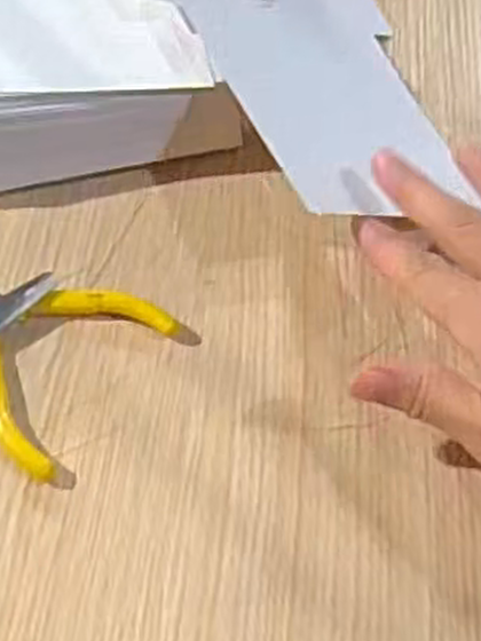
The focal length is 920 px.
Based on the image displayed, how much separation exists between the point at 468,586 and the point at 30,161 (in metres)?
0.253

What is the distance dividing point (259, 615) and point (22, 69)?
0.247m

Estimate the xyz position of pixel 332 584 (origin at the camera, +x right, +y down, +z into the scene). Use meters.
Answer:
(0.034, 0.098, 0.348)

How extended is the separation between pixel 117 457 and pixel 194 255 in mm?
104

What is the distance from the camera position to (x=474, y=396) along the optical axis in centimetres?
33.1

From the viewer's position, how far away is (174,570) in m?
0.340

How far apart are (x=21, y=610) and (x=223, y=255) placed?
0.582 ft

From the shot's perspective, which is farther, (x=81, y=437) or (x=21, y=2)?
(x=21, y=2)

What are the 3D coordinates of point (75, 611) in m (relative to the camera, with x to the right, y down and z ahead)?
(-0.059, 0.104, 0.325)

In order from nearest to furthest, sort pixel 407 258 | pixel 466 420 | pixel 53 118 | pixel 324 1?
pixel 466 420
pixel 407 258
pixel 53 118
pixel 324 1

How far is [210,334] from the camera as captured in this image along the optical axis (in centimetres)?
39.4

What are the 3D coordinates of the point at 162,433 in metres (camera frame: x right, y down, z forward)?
(-0.032, 0.045, 0.367)

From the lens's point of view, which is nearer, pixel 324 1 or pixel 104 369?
pixel 104 369

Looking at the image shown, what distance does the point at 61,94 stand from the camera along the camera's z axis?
1.309 feet

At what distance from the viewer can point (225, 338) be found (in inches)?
15.51

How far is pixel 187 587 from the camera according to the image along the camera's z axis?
13.30 inches

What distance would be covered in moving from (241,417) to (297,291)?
0.069m

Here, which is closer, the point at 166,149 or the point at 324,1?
the point at 166,149

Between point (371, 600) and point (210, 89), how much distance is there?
0.741 ft

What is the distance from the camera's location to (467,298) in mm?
340

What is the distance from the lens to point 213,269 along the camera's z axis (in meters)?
0.413

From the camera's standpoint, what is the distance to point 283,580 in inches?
13.59

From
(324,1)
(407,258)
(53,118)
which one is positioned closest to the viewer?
(407,258)
